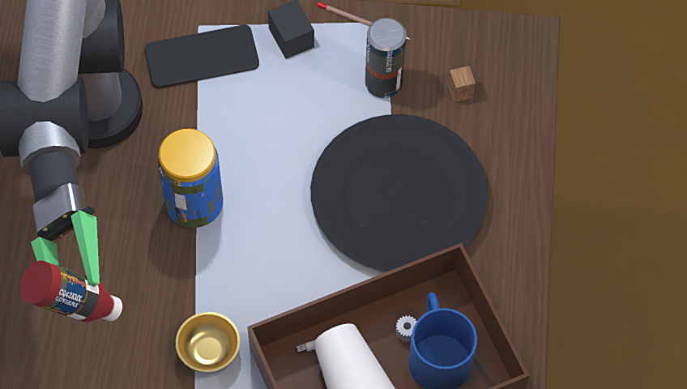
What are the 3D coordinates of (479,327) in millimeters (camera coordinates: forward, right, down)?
(2242, 178, 174)

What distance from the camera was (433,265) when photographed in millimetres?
2231

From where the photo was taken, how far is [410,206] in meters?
2.32

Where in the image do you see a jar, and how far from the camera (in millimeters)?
(190, 177), 2178 millimeters

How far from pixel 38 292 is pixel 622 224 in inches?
63.99

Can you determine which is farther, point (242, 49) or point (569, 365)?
point (569, 365)

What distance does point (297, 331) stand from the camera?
2.23 m

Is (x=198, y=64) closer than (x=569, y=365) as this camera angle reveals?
Yes

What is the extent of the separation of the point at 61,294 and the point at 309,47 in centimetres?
62.5

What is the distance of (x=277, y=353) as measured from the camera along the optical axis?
87.47 inches

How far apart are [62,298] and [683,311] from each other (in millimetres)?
1597

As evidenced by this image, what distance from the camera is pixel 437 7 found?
2473 millimetres

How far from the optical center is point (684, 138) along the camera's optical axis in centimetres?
341.2

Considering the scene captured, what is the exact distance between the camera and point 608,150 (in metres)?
3.40

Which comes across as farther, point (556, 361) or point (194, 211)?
point (556, 361)

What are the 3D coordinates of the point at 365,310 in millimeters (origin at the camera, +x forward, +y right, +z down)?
(2251, 29, 153)

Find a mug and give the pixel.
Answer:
(441, 348)

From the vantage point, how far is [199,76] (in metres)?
2.40

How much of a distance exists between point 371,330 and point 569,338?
1056 millimetres
